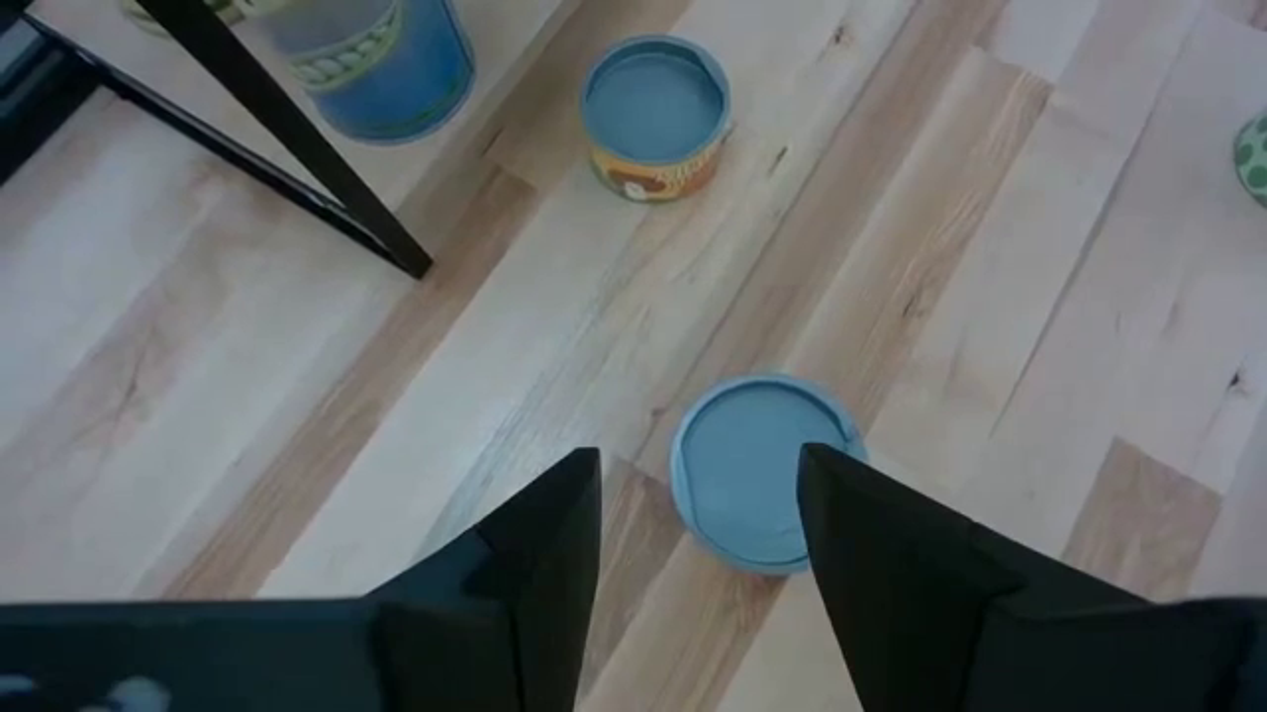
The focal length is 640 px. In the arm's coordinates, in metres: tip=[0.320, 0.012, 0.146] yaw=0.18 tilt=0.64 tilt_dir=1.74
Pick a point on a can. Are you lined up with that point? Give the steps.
Can: at (658, 88)
Going straight down, the gripper lands at: (664, 523)
Error right in the picture: about -0.001 m
Error up in the picture: about 0.183 m
Picture right, in the arm's axes = (cos(yaw), sin(yaw)) = (cos(0.18), sin(0.18)) = (0.984, 0.179)
Picture up, in the arm's axes = (-sin(yaw), cos(yaw)) = (-0.179, 0.984)
Move = error right * picture right + error up * picture up = -0.001 * (0.984, 0.179) + 0.183 * (-0.179, 0.984) = (-0.034, 0.180) m
New position = tip + move = (0.320, 0.012) + (-0.034, 0.180) = (0.286, 0.192) m
Distance to move = sqrt((-0.034)^2 + 0.180^2) = 0.183 m
Lined up (within 0.02 m)? 0.183 >= 0.02, so no
